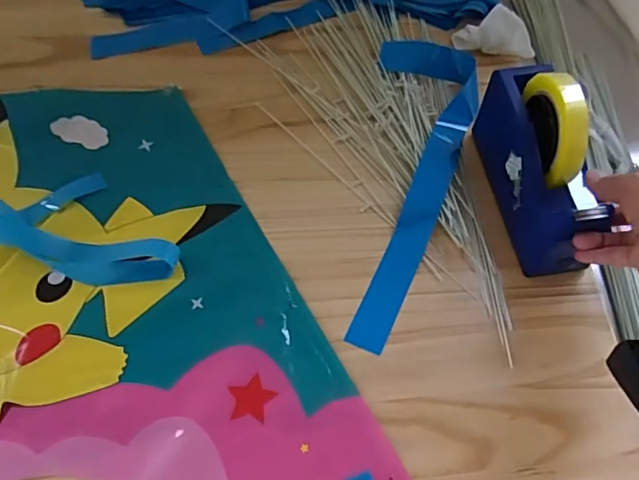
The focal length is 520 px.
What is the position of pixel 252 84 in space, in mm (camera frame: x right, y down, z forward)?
(-82, -192, 670)

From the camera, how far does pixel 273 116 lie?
0.643 meters

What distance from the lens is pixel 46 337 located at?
0.514 meters

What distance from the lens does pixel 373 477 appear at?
0.427 meters

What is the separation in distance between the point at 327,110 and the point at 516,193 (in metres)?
0.253

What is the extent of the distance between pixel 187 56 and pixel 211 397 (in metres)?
0.448

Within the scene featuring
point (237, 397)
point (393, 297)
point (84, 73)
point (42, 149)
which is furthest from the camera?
point (84, 73)

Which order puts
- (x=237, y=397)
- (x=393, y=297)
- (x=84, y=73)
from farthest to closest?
(x=84, y=73)
(x=393, y=297)
(x=237, y=397)

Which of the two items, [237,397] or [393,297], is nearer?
[237,397]

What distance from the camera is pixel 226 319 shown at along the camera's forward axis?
0.512 meters

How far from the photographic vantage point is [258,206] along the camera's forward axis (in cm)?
57.9

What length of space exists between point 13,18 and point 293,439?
67.2cm

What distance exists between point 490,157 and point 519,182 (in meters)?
0.064

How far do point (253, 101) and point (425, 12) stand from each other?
27.2 centimetres

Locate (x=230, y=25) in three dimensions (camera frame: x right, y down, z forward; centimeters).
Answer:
(-11.7, -28.4, 72.7)

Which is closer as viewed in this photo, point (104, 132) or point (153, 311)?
point (153, 311)

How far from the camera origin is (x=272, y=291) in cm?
52.2

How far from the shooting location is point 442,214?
54.1cm

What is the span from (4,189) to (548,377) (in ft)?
1.970

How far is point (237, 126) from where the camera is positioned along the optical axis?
63.8 centimetres

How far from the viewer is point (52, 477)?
0.450m

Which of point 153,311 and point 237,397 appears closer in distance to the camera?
point 237,397

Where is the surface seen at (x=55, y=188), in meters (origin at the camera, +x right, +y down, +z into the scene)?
(-0.290, -0.055, 0.605)
